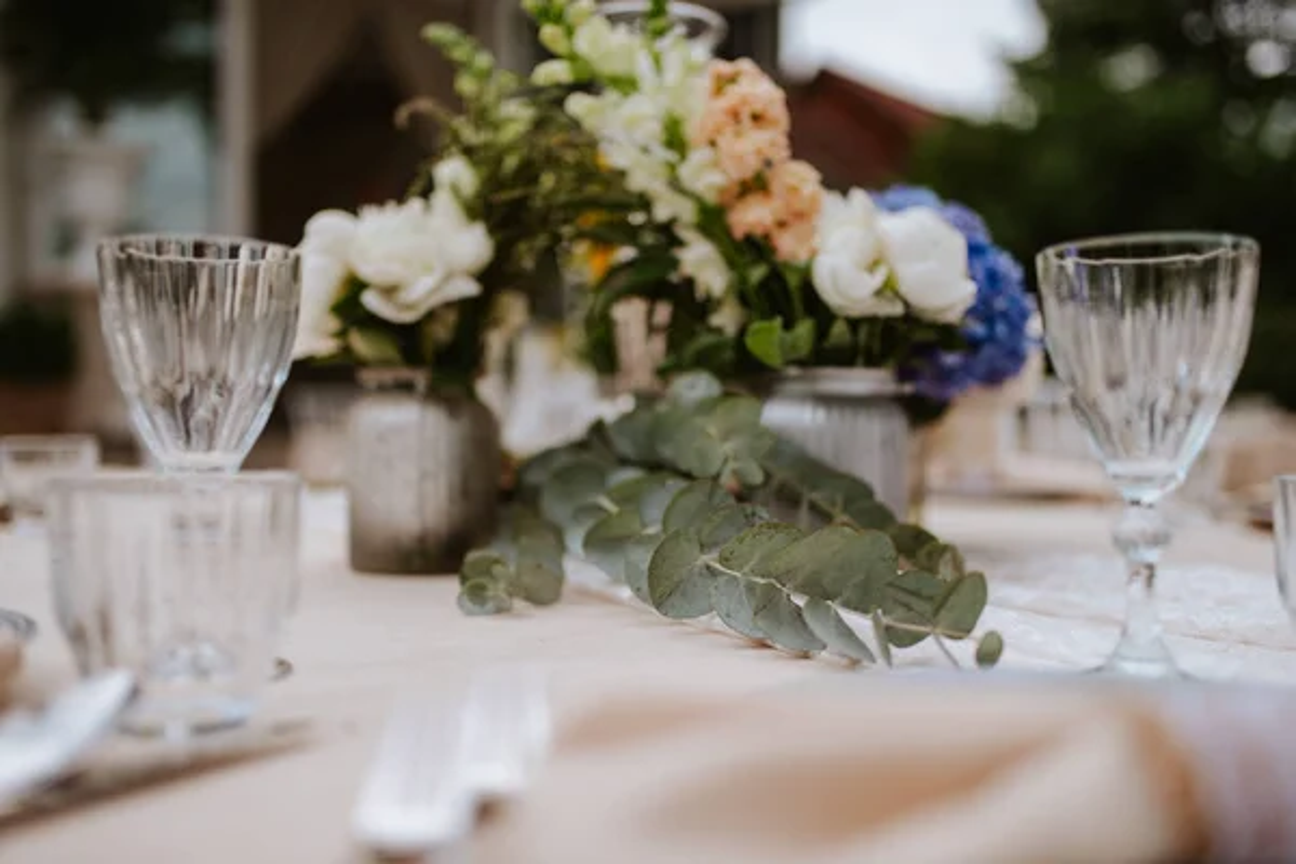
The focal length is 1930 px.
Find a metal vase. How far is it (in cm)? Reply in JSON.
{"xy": [417, 474], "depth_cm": 86.5}
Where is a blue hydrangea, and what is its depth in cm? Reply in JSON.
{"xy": [986, 314], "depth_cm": 92.8}
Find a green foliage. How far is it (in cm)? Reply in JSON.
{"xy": [729, 534], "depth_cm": 71.8}
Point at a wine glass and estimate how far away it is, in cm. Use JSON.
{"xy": [1150, 381], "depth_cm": 67.9}
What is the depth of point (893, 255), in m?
0.86
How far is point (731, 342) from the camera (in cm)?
89.5
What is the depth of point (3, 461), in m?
1.00
